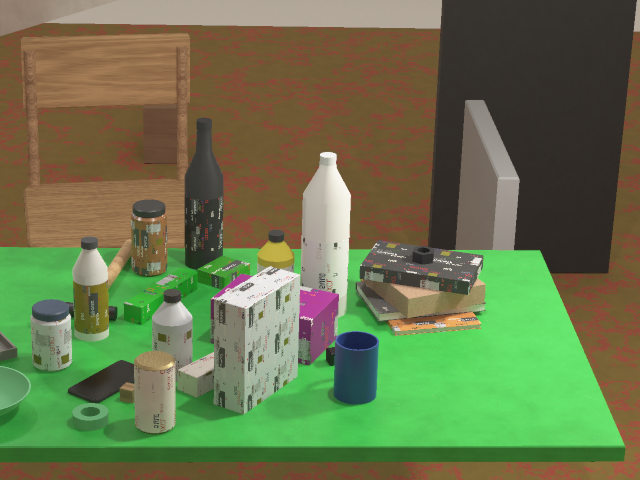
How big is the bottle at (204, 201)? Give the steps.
Actual span ≈ 29.5 cm
Edges: (204, 118), (204, 264)
Span in pixels = 264 - 118 = 146 px
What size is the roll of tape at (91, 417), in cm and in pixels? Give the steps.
Actual span ≈ 5.8 cm
Edges: (72, 417), (108, 417)
Span in pixels = 108 - 72 = 36 px
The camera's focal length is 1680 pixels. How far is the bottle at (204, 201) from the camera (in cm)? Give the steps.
Depth = focal length * actual span / span in pixels = 1680 * 29.5 / 146 = 339.5 cm
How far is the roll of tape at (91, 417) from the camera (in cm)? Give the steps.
Depth = focal length * actual span / span in pixels = 1680 * 5.8 / 36 = 270.7 cm
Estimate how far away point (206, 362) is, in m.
2.876
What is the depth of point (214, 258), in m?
3.324
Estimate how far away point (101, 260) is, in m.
2.990
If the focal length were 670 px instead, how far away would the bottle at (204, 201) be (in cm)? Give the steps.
Depth = focal length * actual span / span in pixels = 670 * 29.5 / 146 = 135.4 cm
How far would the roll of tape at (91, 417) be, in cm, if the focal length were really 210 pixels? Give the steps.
Depth = focal length * actual span / span in pixels = 210 * 5.8 / 36 = 33.8 cm
